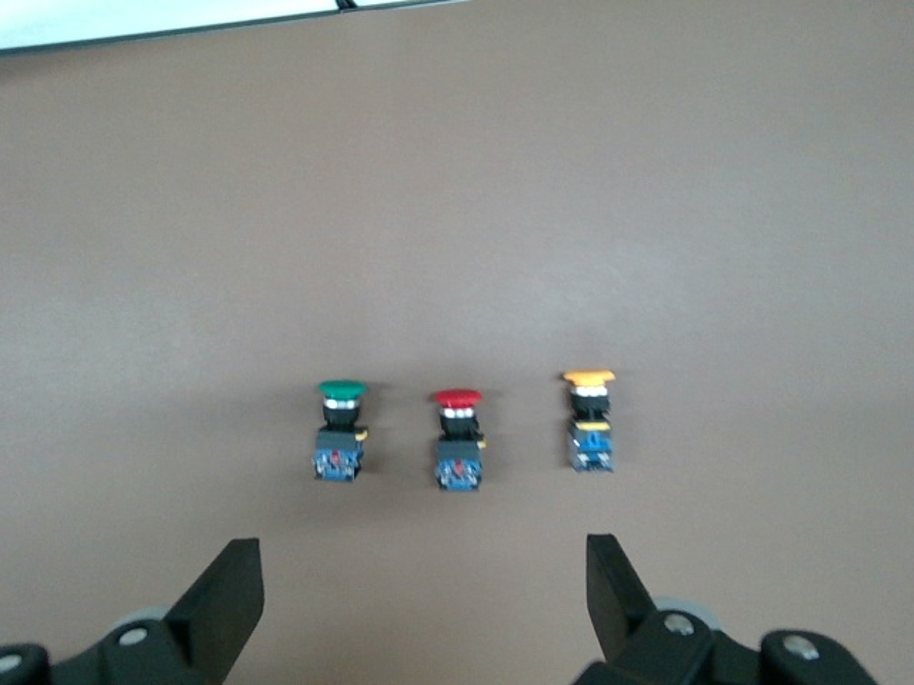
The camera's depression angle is 87°.
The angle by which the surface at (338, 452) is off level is 6°.
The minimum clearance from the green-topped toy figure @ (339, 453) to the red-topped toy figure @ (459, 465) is 0.056 m.
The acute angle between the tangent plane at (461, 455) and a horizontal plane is 6°.
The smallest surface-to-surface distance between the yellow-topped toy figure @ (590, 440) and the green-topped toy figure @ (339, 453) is 0.158 m.
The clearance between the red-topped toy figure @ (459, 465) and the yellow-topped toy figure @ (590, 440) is 0.066 m.
